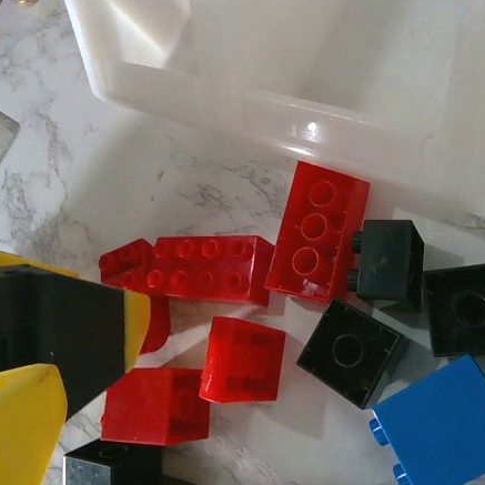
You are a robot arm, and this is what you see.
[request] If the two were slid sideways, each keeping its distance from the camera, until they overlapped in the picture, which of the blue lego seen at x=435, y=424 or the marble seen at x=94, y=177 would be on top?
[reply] the blue lego
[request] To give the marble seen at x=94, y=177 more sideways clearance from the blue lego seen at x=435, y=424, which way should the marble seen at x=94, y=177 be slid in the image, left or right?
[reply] left
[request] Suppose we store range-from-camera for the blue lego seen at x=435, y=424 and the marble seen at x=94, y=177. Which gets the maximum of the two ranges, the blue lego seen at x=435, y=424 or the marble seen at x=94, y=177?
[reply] the marble
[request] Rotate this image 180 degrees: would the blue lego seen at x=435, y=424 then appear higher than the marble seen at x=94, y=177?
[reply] yes
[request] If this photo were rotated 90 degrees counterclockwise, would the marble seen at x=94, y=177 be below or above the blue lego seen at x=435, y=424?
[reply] below
